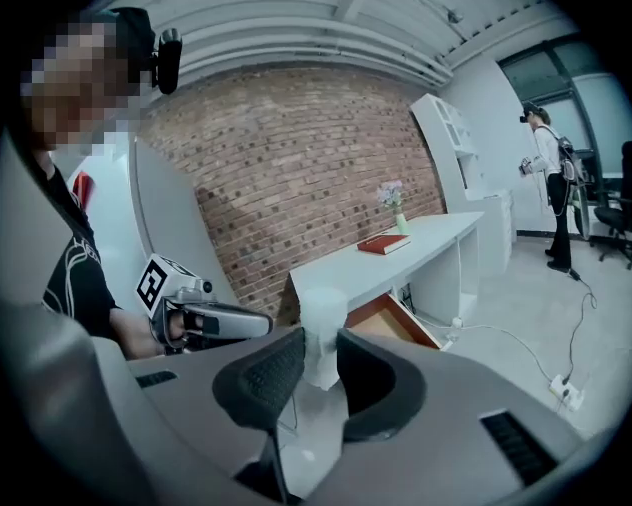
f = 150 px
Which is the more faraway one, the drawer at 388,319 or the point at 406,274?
drawer at 388,319
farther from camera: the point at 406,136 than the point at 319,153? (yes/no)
Yes.
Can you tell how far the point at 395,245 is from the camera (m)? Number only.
0.688
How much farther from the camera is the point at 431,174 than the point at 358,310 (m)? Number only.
0.801
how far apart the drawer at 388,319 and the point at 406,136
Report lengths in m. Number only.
1.828
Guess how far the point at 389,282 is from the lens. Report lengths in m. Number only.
0.483
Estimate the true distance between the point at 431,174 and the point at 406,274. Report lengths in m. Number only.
1.681
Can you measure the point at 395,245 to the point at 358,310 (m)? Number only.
0.363
